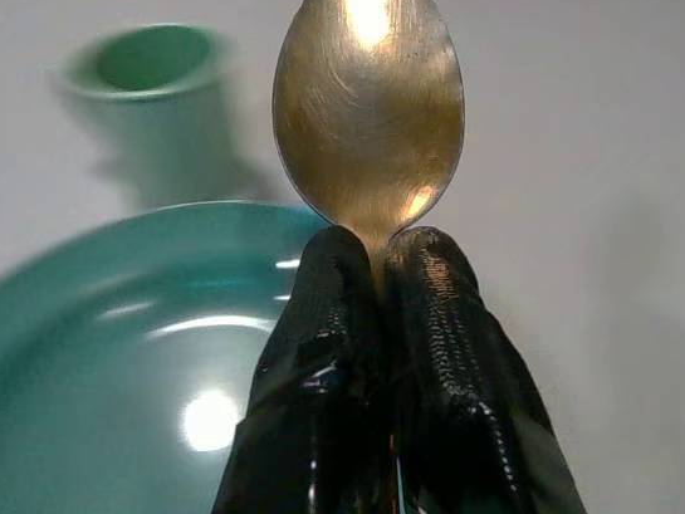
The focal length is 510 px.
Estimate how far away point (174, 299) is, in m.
0.209
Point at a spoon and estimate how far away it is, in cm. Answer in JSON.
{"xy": [367, 82], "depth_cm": 11.4}
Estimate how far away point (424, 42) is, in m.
0.115
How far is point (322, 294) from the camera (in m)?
0.072
